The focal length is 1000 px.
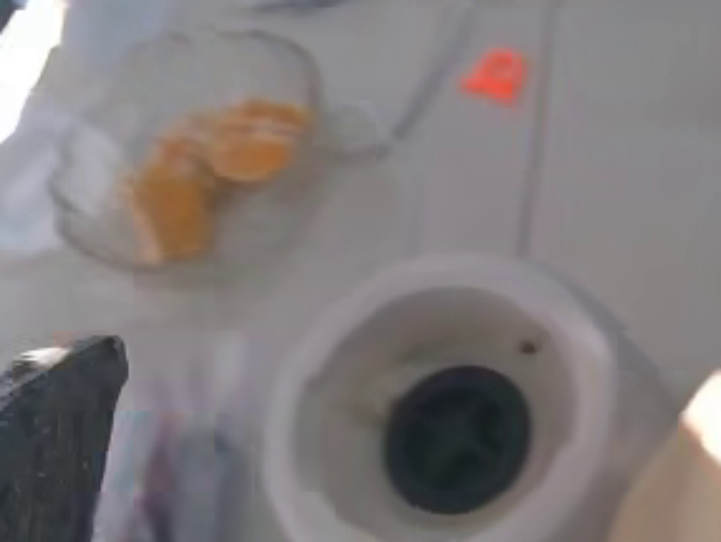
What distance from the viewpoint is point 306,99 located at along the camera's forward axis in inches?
22.79

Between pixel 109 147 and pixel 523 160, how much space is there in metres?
0.244

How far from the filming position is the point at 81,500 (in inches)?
3.55

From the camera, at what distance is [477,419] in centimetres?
28.0

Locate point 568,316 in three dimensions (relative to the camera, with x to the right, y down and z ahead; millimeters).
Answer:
(55, 12, 265)

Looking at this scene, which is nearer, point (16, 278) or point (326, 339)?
point (326, 339)

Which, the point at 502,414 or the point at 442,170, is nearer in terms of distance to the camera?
the point at 502,414

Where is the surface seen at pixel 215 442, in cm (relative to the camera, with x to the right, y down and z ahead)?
(-7.0, 8.2, 47.3)

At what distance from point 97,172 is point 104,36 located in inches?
6.07

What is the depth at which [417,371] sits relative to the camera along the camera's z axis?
295 millimetres

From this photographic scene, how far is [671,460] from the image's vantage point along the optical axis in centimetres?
20.6

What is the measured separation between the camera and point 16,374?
83 millimetres

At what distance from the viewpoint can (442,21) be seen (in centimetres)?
58.0

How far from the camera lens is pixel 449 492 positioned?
27.2 cm

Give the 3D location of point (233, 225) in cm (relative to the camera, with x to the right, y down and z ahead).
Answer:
(-7.0, -2.5, 54.5)

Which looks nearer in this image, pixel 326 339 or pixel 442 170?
pixel 326 339

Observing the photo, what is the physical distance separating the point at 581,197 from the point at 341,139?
0.147m

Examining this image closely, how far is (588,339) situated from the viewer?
0.259m

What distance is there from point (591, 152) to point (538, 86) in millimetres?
57

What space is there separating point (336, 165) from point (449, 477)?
29.9 centimetres
